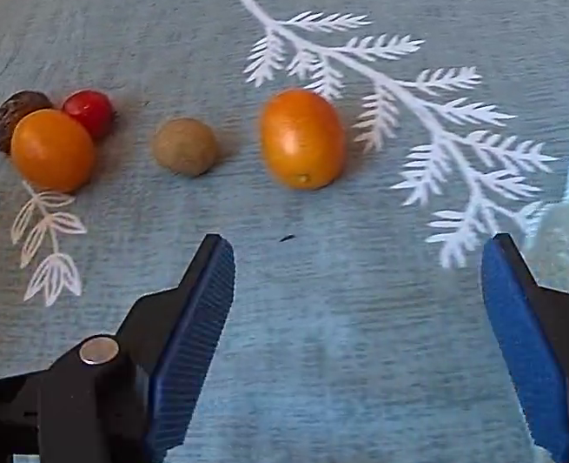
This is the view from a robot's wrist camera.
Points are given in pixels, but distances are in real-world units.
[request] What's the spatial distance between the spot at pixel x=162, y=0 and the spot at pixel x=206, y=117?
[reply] approximately 0.130m
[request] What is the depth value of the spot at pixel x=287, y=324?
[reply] approximately 0.191m
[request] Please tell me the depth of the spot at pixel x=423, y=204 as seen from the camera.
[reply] approximately 0.214m
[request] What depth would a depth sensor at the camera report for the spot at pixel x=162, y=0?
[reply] approximately 0.333m
